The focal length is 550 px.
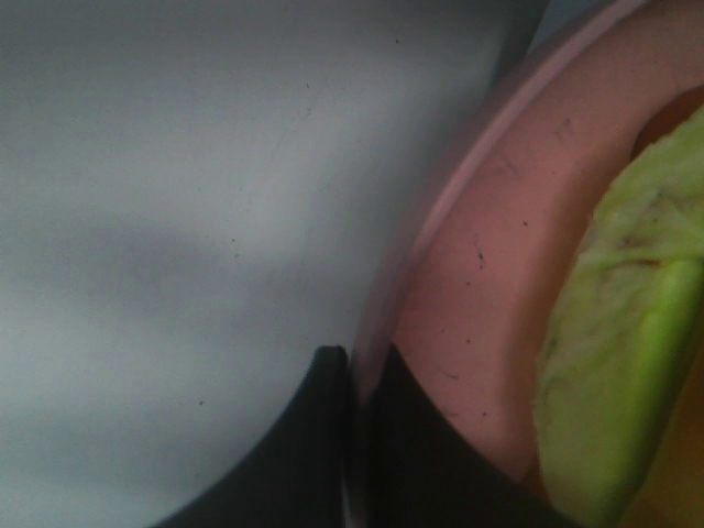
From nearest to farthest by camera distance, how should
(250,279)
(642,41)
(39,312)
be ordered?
(642,41), (39,312), (250,279)

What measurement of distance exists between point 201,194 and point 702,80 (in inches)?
6.02

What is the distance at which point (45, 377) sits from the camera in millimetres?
190

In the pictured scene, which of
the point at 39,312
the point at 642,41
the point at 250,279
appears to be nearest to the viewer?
the point at 642,41

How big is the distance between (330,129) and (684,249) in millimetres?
130

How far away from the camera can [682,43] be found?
4.75 inches

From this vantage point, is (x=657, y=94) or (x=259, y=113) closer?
(x=657, y=94)

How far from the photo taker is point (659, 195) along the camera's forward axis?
12.3cm

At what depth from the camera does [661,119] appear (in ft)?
0.41

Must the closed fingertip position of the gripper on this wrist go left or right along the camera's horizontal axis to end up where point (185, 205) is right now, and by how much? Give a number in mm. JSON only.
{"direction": "left", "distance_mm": 60}

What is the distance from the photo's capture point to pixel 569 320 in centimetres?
12.9

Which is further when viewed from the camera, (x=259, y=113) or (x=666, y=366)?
(x=259, y=113)

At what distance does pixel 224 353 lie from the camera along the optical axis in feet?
0.70

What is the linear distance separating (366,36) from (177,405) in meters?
0.16

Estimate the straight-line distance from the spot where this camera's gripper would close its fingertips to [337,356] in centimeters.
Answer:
1.4

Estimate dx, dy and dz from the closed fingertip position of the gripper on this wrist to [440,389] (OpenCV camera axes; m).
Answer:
(0.020, 0.002, 0.006)

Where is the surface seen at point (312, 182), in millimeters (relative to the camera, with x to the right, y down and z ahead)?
(-15, -24, 213)

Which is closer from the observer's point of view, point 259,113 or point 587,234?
point 587,234

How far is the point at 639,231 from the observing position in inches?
4.85

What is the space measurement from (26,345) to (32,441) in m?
0.04

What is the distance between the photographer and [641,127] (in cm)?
12.6

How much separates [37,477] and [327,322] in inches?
4.60

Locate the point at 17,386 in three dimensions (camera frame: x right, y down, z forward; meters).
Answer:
(-0.113, 0.048, 0.187)

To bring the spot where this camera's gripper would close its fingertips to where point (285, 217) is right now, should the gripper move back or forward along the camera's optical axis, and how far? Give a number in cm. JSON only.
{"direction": "forward", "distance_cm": 9.1}

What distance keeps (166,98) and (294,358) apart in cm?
11.0

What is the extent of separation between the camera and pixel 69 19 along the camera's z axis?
0.17 meters

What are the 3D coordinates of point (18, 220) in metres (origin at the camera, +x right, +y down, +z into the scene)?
(-0.107, -0.007, 0.178)
